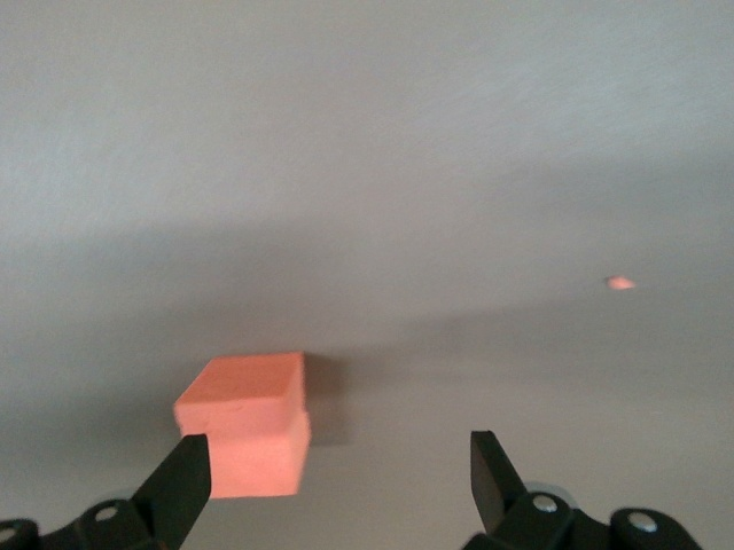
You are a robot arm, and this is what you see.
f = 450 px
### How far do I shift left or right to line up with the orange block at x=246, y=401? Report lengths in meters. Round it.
Left by 0.05 m

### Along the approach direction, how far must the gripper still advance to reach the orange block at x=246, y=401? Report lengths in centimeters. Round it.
~6 cm

